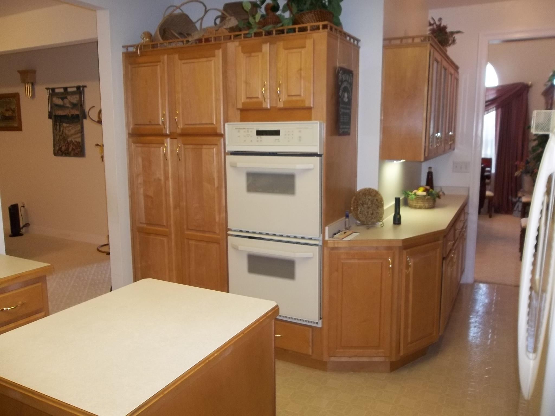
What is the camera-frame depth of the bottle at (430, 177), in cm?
423.1
